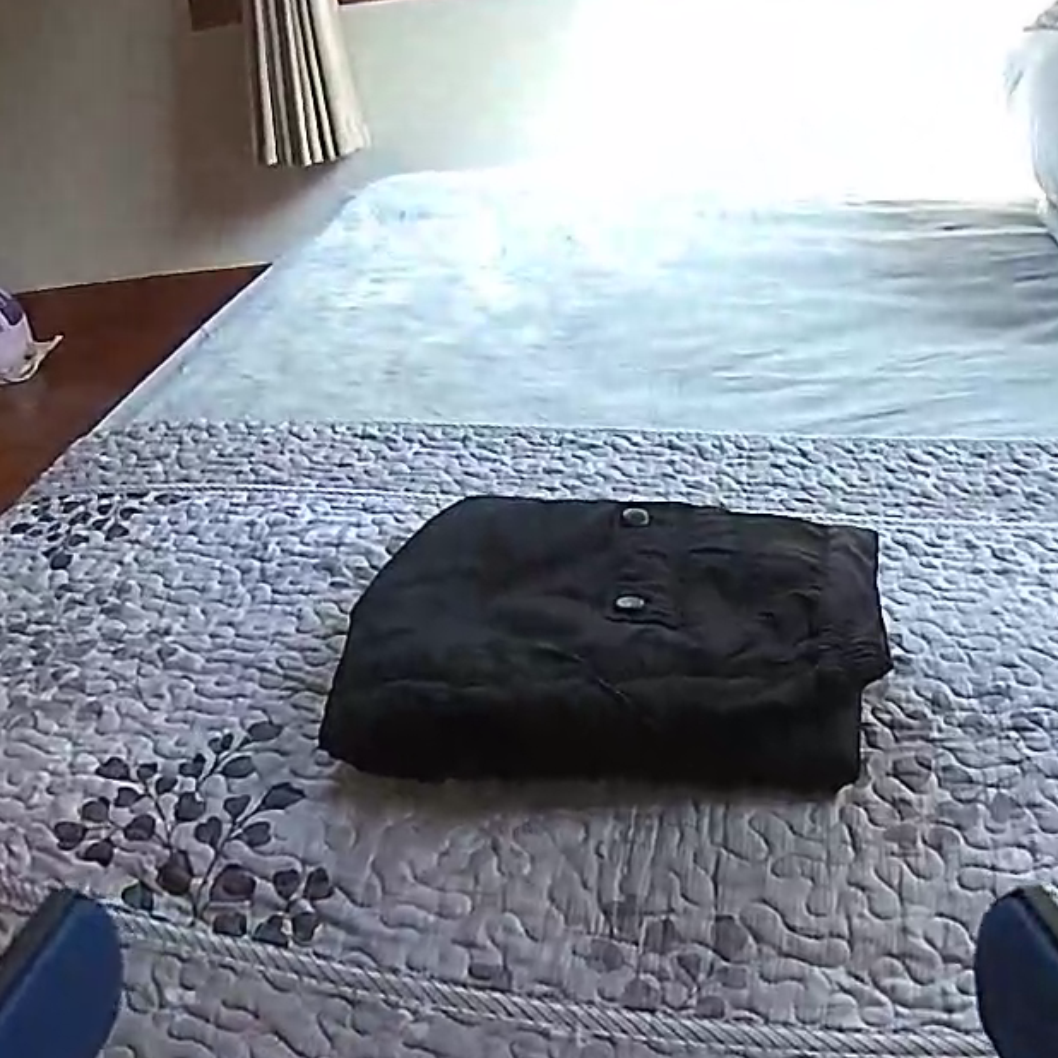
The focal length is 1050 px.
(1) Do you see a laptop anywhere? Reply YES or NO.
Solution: NO
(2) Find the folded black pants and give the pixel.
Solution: (615, 637)
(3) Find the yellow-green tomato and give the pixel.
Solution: not in frame
